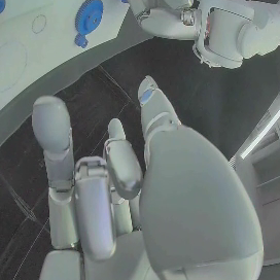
Input: Who's closer to the camera, the point at x=51, y=80 or the point at x=89, y=110?
1: the point at x=89, y=110 2: the point at x=51, y=80
Output: 2
Input: How far off is the point at x=51, y=80 from the point at x=239, y=128?
1: 126.8 centimetres 2: 76.5 centimetres
Output: 1
Input: Pick the nearer of the point at x=108, y=32 and the point at x=54, y=76.
1: the point at x=108, y=32 2: the point at x=54, y=76
Output: 2
Input: What's the camera depth reading for the point at x=254, y=154?
1: 133.4 centimetres 2: 371.5 centimetres 3: 222.6 centimetres 4: 80.0 centimetres
Output: 3
